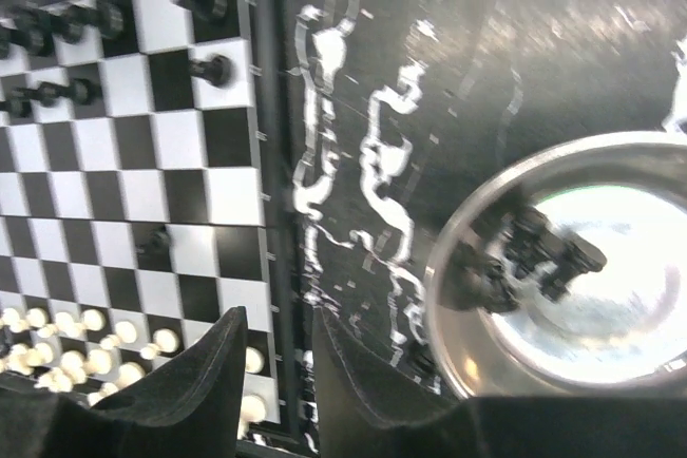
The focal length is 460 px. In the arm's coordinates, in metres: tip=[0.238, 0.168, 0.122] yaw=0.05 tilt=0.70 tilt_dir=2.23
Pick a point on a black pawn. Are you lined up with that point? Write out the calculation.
Black pawn: pixel (212, 69)
Spot straight below the gripper: (370, 238)
Offset right in the picture ≈ -0.078 m
Offset up in the picture ≈ 0.086 m
Picture right, in the arm's axes = (cos(yaw), sin(yaw)) = (cos(0.05), sin(0.05)) = (0.999, 0.050)
Picture up, in the arm's axes = (-sin(yaw), cos(yaw)) = (-0.050, 0.999)
Move = offset right × picture right + offset up × picture up = -0.078 × (0.999, 0.050) + 0.086 × (-0.050, 0.999) = (-0.082, 0.082) m
Goal = tip + move = (0.238, 0.168) + (-0.082, 0.082) = (0.156, 0.250) m
Distance to move = √((-0.082)² + 0.082²) = 0.116 m
Lined up (within 0.02 m)? 0.116 ≥ 0.02, so no
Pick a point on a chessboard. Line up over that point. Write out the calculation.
Chessboard: pixel (97, 176)
Spot straight below the gripper: (370, 238)
Offset right in the picture ≈ -0.173 m
Offset up in the picture ≈ 0.026 m
Picture right, in the arm's axes = (cos(yaw), sin(yaw)) = (cos(0.05), sin(0.05)) = (0.999, 0.050)
Picture up, in the arm's axes = (-sin(yaw), cos(yaw)) = (-0.050, 0.999)
Move = offset right × picture right + offset up × picture up = -0.173 × (0.999, 0.050) + 0.026 × (-0.050, 0.999) = (-0.174, 0.017) m
Goal = tip + move = (0.238, 0.168) + (-0.174, 0.017) = (0.064, 0.185) m
Distance to move = √((-0.174)² + 0.017²) = 0.175 m
Lined up before moving (within 0.02 m)? 0.175 ≥ 0.02, so no
